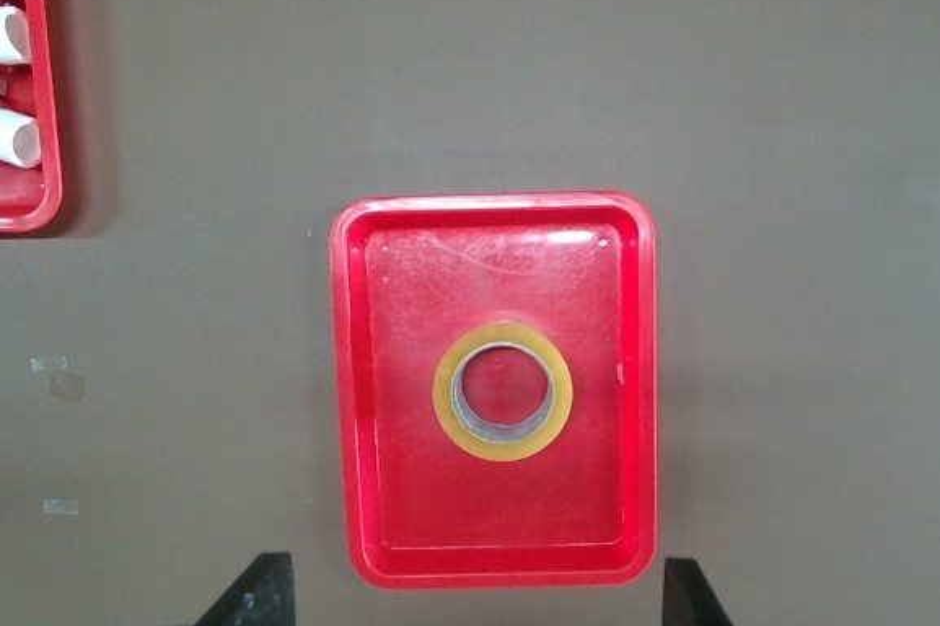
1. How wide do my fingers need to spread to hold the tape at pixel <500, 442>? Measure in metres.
0.111
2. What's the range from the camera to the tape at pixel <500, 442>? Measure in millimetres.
508
